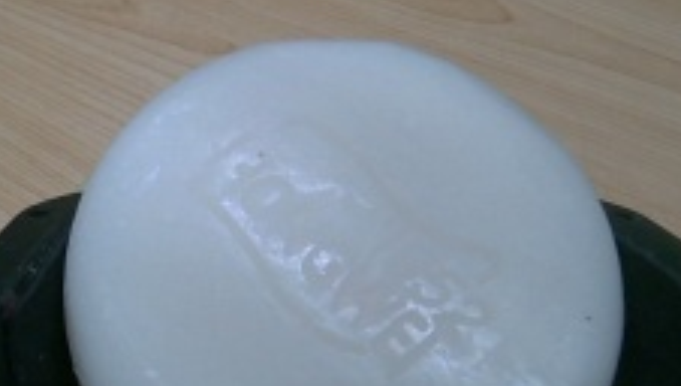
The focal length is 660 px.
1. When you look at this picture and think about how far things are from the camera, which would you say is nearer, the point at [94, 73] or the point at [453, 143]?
The point at [453, 143]
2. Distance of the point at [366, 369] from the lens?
6.7 cm
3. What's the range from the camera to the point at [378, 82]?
8.3 cm
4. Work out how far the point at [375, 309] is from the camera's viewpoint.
6.9 cm
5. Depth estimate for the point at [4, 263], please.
7.1 cm
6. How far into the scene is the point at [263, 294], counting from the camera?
6.9 cm
